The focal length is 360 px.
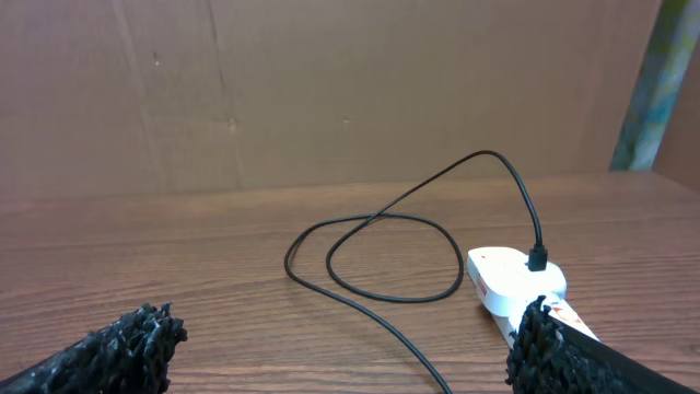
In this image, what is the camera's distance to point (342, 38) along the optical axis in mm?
543

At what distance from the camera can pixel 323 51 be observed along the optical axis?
0.550m

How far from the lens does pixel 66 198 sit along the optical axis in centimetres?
64.2

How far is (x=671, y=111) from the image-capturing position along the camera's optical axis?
0.588 m

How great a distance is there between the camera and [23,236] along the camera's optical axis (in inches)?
20.64

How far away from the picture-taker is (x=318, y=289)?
35.8 centimetres

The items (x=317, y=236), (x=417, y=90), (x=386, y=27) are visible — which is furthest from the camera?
(x=417, y=90)

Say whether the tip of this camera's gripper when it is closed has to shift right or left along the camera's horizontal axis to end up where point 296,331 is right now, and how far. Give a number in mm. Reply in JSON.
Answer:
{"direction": "left", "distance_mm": 47}

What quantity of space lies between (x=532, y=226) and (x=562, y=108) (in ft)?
0.808

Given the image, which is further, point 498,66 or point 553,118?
point 553,118

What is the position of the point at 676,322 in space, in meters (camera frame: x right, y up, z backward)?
(0.298, -0.115, -0.319)

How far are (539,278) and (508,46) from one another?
406mm

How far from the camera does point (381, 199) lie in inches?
22.49

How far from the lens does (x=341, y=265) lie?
42.2cm

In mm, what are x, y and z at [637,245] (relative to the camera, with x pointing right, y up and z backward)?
(352, -61, -426)

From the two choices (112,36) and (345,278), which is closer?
(345,278)

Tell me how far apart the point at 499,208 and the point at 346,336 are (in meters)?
0.323

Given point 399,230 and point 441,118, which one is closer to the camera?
point 399,230

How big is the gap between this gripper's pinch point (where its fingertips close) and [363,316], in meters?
0.263

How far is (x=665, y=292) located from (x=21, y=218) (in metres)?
0.885

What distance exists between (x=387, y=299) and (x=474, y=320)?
84 mm

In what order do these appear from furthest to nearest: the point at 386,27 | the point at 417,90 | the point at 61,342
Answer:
the point at 417,90, the point at 386,27, the point at 61,342

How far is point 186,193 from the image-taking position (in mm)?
636

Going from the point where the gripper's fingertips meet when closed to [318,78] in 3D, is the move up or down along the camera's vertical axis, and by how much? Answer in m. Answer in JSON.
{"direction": "up", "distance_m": 0.221}

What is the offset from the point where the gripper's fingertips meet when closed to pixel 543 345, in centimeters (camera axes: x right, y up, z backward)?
(4.6, 0.0, 1.2)

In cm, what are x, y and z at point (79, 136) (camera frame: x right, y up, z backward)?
(-45.5, 10.1, -59.8)

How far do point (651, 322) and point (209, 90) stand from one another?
2.056 ft
